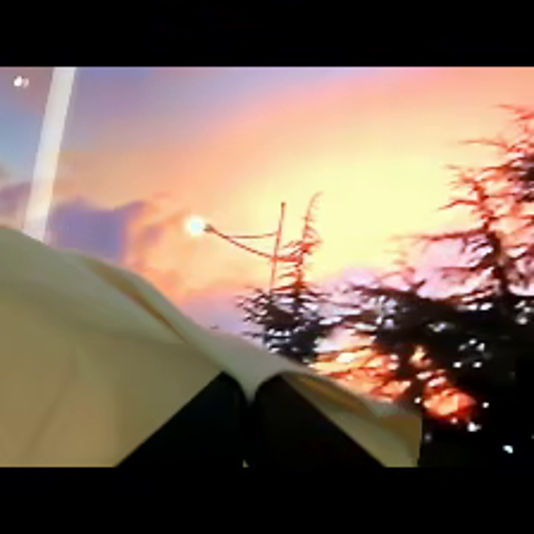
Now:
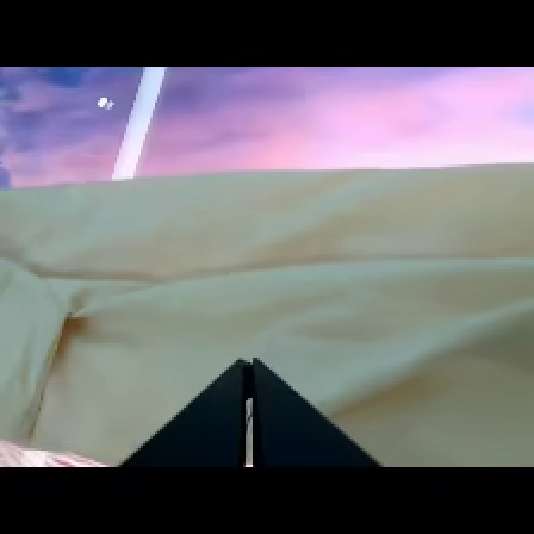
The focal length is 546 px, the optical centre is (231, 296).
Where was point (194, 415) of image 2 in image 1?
on the gripper
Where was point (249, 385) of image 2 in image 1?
on the gripper
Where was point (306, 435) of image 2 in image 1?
on the gripper
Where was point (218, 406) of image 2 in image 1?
on the gripper
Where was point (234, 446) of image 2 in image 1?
on the gripper
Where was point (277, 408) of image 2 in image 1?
on the gripper
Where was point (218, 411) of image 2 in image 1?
on the gripper
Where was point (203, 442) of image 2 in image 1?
on the gripper
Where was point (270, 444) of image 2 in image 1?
on the gripper
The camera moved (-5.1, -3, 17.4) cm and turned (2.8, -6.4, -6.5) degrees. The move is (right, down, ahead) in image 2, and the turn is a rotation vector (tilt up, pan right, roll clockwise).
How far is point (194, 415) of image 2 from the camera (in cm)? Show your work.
Match in image 1: it moves with the camera, so can't triangulate
Depth ≈ 12.4 cm
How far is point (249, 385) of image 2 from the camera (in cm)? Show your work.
Match in image 1: it moves with the camera, so can't triangulate
Depth ≈ 14.5 cm
